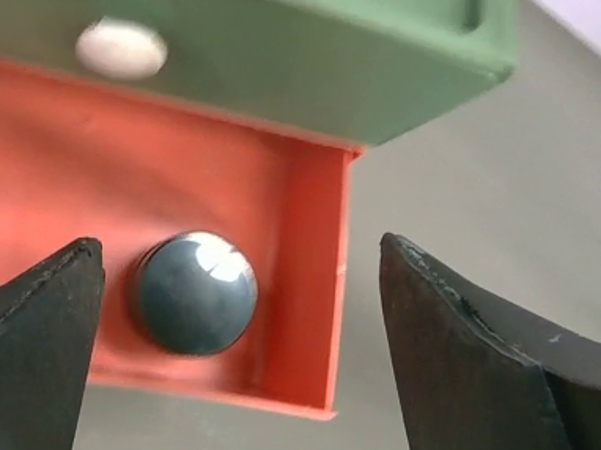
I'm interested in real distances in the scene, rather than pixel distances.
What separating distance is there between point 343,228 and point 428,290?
10.9cm

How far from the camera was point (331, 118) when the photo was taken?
0.19 metres

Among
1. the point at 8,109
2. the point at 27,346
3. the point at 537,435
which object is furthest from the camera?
the point at 8,109

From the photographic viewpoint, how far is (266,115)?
7.49 inches

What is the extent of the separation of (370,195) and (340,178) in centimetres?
16.7

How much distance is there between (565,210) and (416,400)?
38.1 centimetres

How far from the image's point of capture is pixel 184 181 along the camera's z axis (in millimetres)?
257

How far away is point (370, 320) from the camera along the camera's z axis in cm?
37.4

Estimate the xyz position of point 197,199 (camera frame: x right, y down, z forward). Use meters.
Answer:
(-0.044, -0.011, 0.258)

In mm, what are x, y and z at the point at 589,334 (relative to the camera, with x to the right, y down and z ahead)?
(196, 74, 449)

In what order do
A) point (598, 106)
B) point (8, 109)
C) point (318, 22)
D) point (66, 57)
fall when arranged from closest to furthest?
point (318, 22), point (66, 57), point (8, 109), point (598, 106)

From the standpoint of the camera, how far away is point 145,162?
249 millimetres

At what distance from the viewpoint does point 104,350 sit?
238 millimetres

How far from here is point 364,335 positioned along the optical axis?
1.216 feet

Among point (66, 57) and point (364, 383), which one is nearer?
point (66, 57)

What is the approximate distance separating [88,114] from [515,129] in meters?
0.32

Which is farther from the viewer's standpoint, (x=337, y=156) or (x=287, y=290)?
(x=287, y=290)

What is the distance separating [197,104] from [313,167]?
7.5 cm

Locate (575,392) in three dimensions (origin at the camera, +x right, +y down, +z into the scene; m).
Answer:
(0.027, 0.017, 0.066)

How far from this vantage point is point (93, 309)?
0.461ft

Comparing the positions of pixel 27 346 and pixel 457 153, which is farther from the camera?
pixel 457 153

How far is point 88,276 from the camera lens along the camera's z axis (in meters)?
0.14

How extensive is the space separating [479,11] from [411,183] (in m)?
0.26
